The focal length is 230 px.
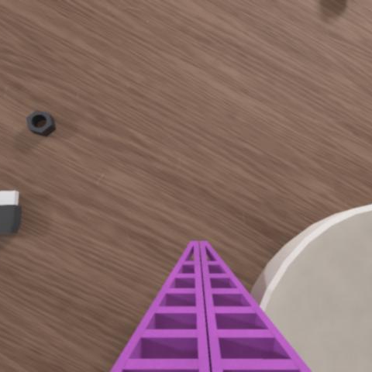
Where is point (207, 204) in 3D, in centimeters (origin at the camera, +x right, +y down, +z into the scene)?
(1.7, 1.4, 18.5)

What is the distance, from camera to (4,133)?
0.578 ft

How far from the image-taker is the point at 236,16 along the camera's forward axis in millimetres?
224

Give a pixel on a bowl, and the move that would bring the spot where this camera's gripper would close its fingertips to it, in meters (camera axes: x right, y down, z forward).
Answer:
[357, 290], offset (0.125, 0.044, 0.035)

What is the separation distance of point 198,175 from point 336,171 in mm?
123

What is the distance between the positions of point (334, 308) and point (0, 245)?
245mm

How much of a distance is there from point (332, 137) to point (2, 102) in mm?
275

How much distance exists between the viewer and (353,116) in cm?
21.9

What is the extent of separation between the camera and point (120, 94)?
0.19m

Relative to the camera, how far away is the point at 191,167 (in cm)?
18.9

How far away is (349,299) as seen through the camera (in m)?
0.18

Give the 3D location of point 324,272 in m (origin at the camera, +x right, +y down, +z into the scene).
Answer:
(0.106, 0.066, 0.179)

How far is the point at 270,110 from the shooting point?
8.21 inches

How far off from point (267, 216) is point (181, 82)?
13.4cm

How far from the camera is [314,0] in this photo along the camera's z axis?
0.24 meters

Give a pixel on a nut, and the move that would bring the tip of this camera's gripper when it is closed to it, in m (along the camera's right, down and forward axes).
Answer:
(39, 118), offset (-0.119, -0.087, 0.031)
